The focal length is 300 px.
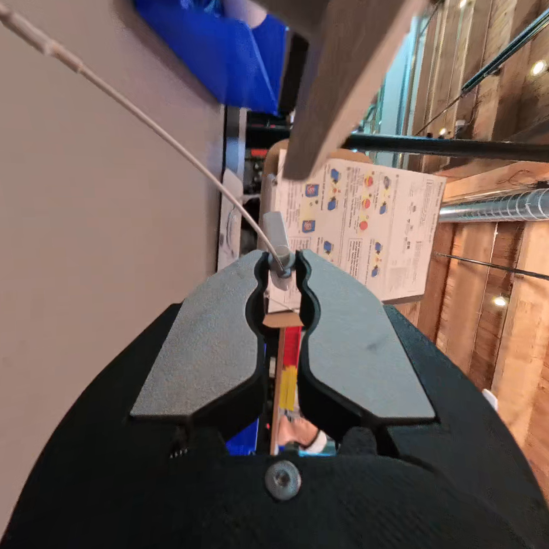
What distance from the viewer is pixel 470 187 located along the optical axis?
382.1 centimetres

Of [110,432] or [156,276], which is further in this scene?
[156,276]

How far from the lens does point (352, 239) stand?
58.8cm

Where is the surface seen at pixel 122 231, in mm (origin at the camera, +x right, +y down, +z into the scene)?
(-138, -40, 275)

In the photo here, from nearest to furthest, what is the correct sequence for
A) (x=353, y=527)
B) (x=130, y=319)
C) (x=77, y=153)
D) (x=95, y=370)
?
(x=353, y=527)
(x=77, y=153)
(x=95, y=370)
(x=130, y=319)

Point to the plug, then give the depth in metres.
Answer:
(275,229), 0.148 metres

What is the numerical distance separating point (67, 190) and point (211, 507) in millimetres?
231

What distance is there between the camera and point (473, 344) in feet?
14.37

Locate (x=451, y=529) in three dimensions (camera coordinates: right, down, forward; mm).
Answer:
(27, 38, 44)

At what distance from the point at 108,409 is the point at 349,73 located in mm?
82

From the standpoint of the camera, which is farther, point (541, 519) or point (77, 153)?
point (77, 153)

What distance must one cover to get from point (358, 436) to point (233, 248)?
61.8 cm

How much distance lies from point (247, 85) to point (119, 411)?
429 mm

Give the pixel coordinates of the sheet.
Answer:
[369,232]

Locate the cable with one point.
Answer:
[178, 146]

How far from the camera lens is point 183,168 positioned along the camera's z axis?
388mm

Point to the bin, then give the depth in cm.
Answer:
(212,48), 30.4 cm

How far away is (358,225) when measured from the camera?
0.59 meters

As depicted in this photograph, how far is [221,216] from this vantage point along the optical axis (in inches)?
22.27

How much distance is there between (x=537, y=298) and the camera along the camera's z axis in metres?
3.00

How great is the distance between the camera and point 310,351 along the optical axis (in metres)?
0.08
